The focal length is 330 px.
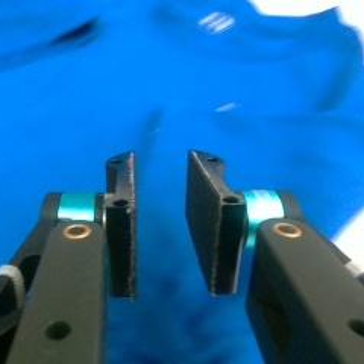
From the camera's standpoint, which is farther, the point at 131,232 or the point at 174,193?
the point at 174,193

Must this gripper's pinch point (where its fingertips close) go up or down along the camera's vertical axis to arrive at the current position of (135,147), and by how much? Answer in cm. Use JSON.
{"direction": "up", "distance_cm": 2.3}

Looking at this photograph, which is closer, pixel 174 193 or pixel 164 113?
pixel 174 193

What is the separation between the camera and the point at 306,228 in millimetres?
74

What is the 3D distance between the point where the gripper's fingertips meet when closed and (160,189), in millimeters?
32

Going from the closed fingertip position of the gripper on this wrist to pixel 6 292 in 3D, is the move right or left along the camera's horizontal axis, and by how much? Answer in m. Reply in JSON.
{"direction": "left", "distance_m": 0.024}

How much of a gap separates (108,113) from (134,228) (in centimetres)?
10.3

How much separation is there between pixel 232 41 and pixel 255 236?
0.509ft

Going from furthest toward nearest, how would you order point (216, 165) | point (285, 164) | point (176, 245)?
1. point (285, 164)
2. point (176, 245)
3. point (216, 165)

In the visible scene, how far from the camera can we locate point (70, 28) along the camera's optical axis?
20.9cm

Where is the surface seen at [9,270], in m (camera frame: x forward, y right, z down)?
(0.062, -0.035, 0.018)

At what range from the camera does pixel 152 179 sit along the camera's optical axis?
0.147 meters

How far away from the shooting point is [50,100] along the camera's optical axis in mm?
174

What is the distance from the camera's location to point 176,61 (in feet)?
0.629

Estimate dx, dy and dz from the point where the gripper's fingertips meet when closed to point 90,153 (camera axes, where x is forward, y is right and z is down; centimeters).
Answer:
(4.2, -3.5, -2.0)

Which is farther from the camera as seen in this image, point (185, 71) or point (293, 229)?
point (185, 71)

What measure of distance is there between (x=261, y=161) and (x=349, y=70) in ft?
0.240

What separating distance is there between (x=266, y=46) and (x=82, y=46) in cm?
11.0

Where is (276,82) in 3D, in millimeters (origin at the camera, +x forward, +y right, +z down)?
(181, 48, -52)

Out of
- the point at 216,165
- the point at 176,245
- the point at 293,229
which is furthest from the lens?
the point at 176,245

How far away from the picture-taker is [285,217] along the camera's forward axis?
0.082 meters

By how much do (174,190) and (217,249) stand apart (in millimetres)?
61

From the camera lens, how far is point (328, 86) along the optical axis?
17.7 cm

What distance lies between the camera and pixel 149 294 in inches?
4.66

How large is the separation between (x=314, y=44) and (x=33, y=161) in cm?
16.2

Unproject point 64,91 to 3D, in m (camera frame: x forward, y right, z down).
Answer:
(0.178, -0.066, -0.051)

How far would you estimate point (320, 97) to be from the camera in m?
0.174
